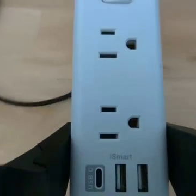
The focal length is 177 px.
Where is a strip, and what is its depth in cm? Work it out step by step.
Position in the image: (118, 93)
Edge pixels: (71, 98), (163, 98)
Size in the image = 163 - 71 = 92 px
True size ≈ 4.4 cm
Depth = focal length × true size / size in the image = 177 × 4.4 / 92 = 8.5 cm
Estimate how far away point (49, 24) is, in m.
0.16
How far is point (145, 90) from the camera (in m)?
0.08
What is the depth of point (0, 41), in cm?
16.3
